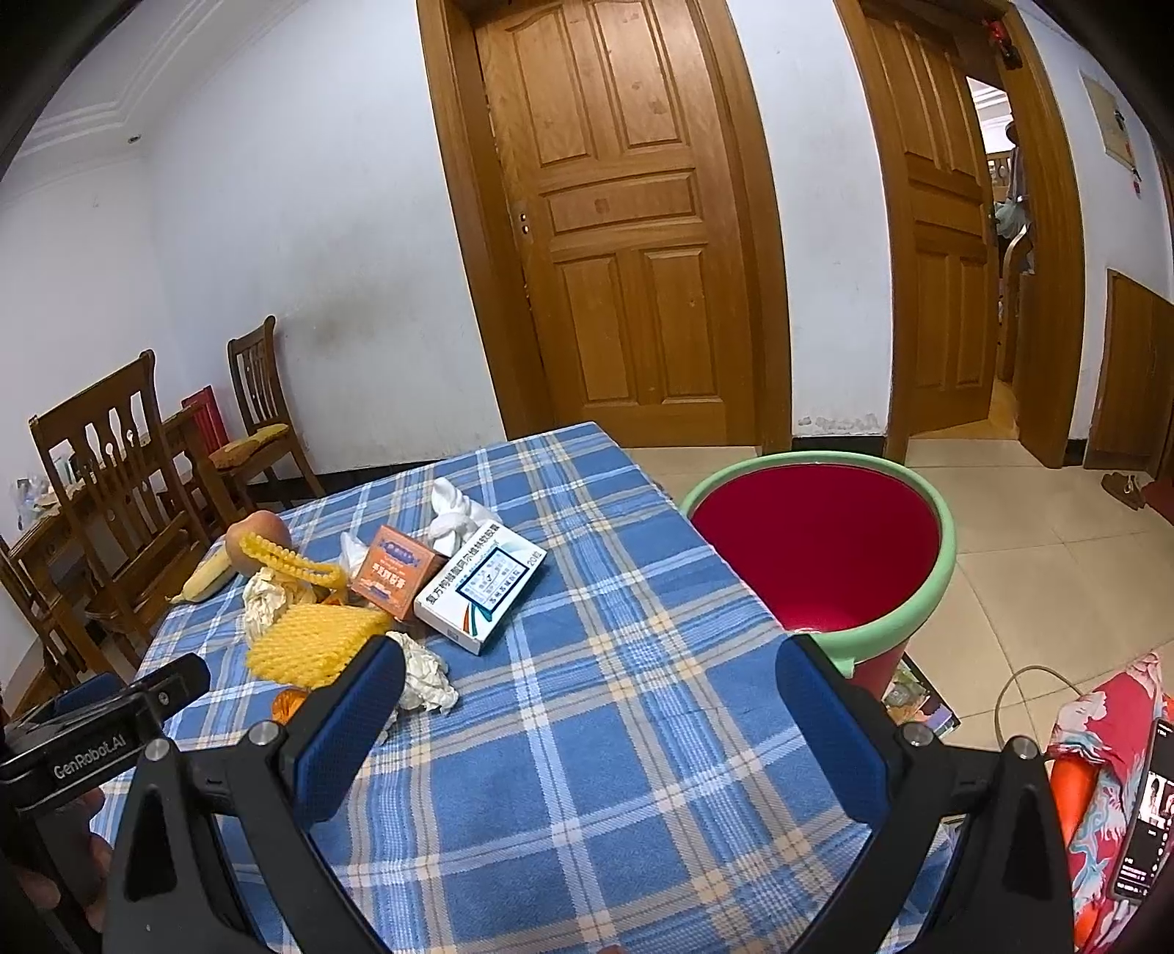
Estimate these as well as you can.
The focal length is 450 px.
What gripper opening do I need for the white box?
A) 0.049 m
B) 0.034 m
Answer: A) 0.049 m
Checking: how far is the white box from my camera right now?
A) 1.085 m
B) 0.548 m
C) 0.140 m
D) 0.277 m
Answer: D) 0.277 m
